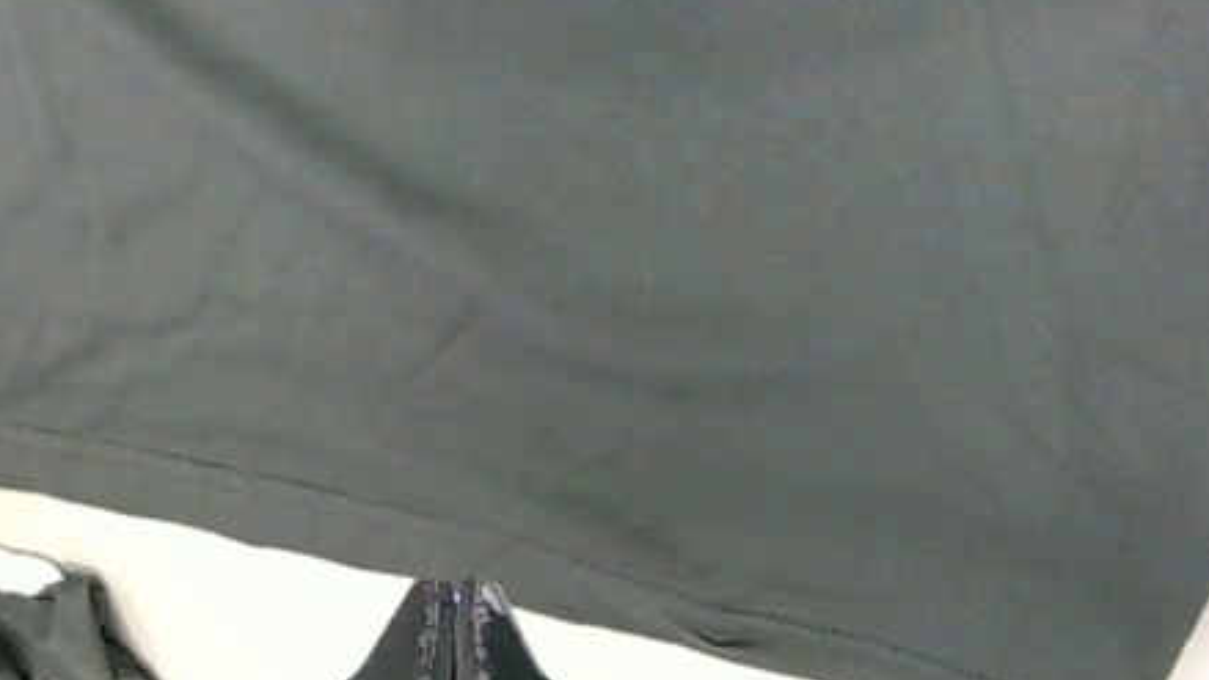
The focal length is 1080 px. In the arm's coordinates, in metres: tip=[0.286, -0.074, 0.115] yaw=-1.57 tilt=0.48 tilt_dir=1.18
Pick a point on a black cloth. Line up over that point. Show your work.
Black cloth: at (739, 235)
Where the gripper would land: (673, 285)
Offset right in the picture ≈ 0.011 m
Offset up in the picture ≈ 0.013 m
Picture right, in the arm's axes = (cos(yaw), sin(yaw)) = (cos(-1.57), sin(-1.57)) = (0.001, -1.000)
Picture up, in the arm's axes = (-sin(yaw), cos(yaw)) = (1.000, 0.001)
Move = offset right × picture right + offset up × picture up = 0.011 × (0.001, -1.000) + 0.013 × (1.000, 0.001) = (0.013, -0.011) m
Target = tip + move = (0.286, -0.074) + (0.013, -0.011) = (0.299, -0.085) m
Length of the move = √(0.013² + (-0.011)²) = 0.017 m
Lined up before the move (within 0.02 m)? 0.017 < 0.02, so yes
